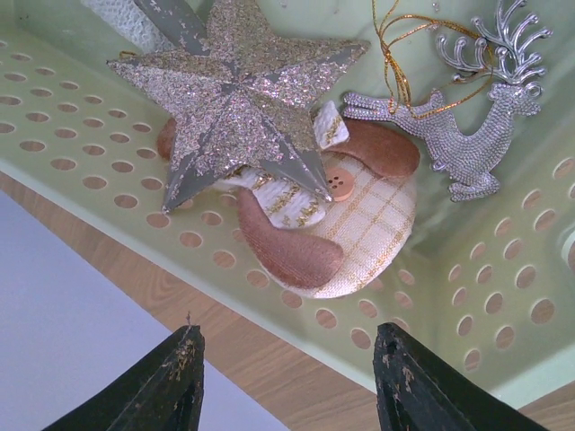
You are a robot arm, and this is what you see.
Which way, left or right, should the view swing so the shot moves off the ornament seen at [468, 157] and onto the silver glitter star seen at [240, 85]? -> left
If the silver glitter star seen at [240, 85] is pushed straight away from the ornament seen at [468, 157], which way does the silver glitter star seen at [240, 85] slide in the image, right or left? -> left
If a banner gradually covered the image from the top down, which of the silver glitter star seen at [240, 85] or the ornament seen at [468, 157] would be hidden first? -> the silver glitter star
